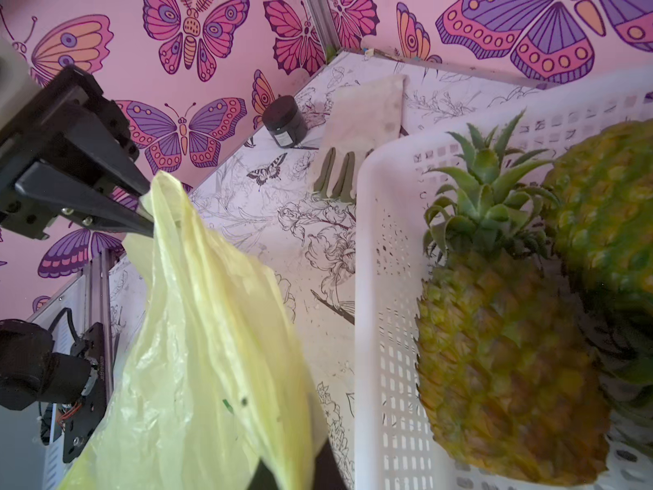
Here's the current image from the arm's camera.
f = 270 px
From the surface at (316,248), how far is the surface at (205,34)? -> 0.482 meters.
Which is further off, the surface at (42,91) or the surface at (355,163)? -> The surface at (355,163).
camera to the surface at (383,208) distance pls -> 0.270 meters.
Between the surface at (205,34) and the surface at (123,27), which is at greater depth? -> The surface at (205,34).
